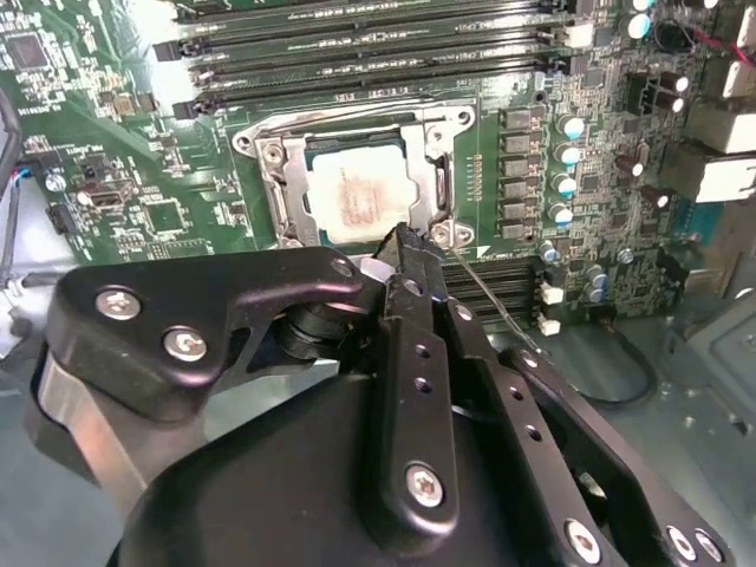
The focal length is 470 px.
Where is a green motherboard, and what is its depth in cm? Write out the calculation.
Position in the image: (214, 126)
Edges: (24, 161), (660, 161)
Apparent size = 660 - 24 = 636 px
True size ≈ 27.7 cm
Depth = focal length · true size / apparent size = 470 · 27.7 / 636 = 20.5 cm
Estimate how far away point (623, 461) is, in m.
0.092
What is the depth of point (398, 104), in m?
0.192
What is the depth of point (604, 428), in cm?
10.2
